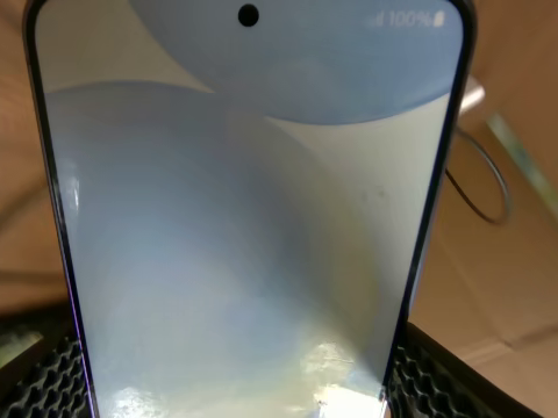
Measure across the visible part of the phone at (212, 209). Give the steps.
True size ≈ 7.1 cm
Edge pixels: (55, 209), (433, 209)
Size in the image = 433 − 55 = 378 px
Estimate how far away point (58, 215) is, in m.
0.071
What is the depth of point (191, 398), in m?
0.089
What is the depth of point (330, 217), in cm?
7.1
